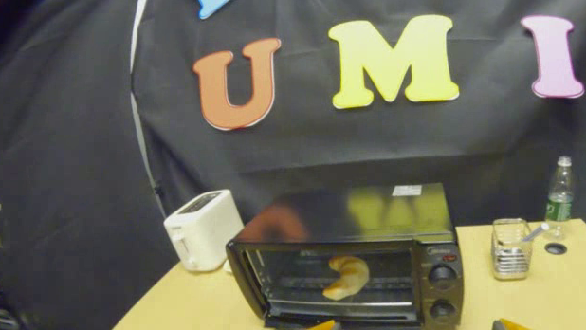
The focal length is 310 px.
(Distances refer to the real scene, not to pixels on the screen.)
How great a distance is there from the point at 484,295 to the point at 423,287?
18.3 cm

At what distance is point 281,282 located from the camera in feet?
1.72

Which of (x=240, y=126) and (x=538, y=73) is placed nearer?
(x=538, y=73)

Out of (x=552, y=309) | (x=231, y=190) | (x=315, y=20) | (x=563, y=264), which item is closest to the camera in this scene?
(x=552, y=309)

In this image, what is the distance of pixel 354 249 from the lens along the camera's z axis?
37.9cm

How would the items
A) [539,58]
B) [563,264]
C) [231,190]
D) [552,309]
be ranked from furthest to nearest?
[231,190] → [539,58] → [563,264] → [552,309]

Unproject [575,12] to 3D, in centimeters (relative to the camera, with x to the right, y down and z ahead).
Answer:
(72.0, -59.1, 49.2)

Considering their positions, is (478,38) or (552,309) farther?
(478,38)

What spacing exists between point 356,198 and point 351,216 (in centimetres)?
8.0

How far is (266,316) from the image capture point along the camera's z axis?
0.47 m

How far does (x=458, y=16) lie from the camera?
0.68m

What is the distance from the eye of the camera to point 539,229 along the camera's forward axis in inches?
14.58

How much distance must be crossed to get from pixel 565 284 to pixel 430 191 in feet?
1.14

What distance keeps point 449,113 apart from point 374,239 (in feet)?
1.83

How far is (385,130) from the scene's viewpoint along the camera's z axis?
0.82 meters

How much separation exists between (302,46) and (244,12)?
0.26 metres

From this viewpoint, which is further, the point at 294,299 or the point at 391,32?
the point at 391,32

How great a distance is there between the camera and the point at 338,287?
0.46m

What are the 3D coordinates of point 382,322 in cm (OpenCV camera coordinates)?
(12.4, 28.3, 40.3)

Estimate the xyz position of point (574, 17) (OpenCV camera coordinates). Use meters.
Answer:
(0.717, -0.569, 0.498)

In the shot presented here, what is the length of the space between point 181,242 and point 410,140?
68.8cm

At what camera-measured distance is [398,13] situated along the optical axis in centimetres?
75.2

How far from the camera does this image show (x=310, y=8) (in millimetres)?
831
